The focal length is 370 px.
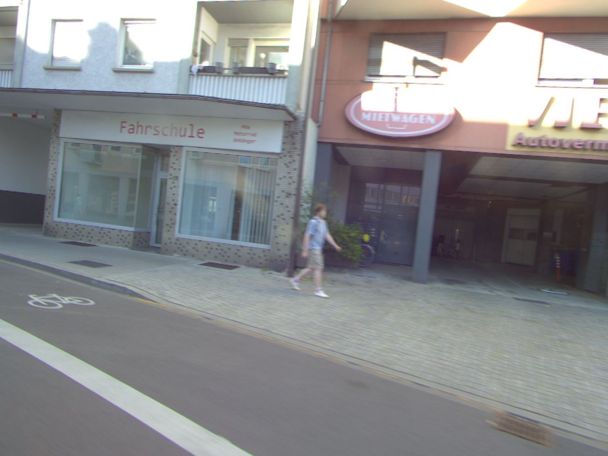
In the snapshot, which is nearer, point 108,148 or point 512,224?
point 108,148

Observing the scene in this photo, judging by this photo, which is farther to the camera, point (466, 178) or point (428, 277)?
point (466, 178)

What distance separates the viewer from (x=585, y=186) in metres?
12.6

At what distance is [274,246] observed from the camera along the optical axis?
978 cm

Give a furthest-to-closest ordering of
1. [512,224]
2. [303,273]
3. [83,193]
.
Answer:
[512,224]
[83,193]
[303,273]

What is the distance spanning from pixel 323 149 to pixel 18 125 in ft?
41.1

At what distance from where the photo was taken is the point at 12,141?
15.3m

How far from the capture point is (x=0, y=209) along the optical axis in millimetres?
15051

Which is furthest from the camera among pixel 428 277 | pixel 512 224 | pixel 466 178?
pixel 512 224

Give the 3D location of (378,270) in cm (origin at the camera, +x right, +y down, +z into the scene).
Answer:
(229, 124, 1125)

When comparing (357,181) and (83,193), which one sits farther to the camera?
(357,181)

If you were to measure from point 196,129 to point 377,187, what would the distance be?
6963 mm

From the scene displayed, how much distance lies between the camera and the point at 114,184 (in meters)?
13.9

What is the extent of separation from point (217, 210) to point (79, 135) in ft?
15.2

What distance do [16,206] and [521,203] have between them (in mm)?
24491

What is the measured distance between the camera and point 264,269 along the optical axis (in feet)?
31.6

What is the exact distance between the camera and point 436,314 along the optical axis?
22.5 ft

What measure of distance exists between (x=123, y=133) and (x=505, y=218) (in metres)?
20.4

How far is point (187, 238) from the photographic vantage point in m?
10.6

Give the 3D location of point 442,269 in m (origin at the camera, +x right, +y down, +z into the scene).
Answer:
(5.32, 1.53, 13.99)

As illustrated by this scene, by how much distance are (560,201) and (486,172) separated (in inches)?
292

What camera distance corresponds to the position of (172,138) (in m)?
10.7

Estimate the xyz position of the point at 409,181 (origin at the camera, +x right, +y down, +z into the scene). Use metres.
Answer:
(3.99, -1.69, 13.92)
